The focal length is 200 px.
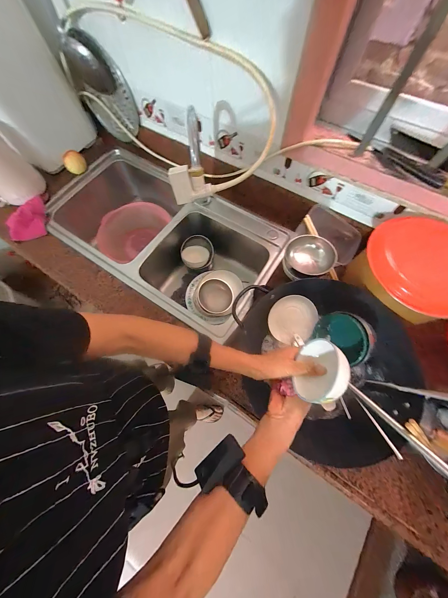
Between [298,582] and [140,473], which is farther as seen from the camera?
[298,582]

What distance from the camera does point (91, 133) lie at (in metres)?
0.850

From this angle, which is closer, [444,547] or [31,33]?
[444,547]

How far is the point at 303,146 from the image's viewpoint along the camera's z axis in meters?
0.483

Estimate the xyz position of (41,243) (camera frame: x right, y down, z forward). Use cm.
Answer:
(-57.9, -17.8, 64.5)

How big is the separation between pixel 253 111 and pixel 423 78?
70.1 cm

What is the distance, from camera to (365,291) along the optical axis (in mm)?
456

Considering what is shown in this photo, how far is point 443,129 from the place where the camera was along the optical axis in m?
0.434

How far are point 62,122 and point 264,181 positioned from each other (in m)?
0.900

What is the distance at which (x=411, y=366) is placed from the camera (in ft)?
1.525

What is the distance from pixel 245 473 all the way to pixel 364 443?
9.92 inches

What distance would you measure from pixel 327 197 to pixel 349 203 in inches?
2.23

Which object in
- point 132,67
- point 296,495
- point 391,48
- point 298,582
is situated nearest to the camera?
point 132,67

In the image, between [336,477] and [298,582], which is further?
[298,582]

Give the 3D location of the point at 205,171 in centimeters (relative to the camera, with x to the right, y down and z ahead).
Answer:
(-6.1, -43.2, 68.9)

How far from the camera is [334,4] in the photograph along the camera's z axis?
0.942ft

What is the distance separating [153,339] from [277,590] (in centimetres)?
165.6

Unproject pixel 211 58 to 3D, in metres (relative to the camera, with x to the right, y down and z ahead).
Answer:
(-0.027, -0.527, 0.446)

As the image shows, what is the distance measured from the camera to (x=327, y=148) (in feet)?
1.539

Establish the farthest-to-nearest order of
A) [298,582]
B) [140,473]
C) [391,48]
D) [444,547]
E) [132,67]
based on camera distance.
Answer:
1. [298,582]
2. [391,48]
3. [132,67]
4. [444,547]
5. [140,473]

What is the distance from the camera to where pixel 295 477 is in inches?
58.14

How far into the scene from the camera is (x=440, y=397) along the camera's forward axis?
362 millimetres

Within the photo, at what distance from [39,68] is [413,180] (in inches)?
45.93
